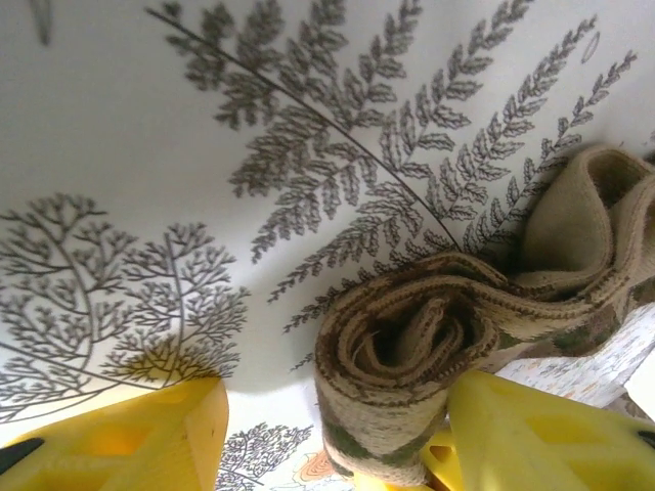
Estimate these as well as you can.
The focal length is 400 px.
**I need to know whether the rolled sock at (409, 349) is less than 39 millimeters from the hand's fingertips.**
Yes

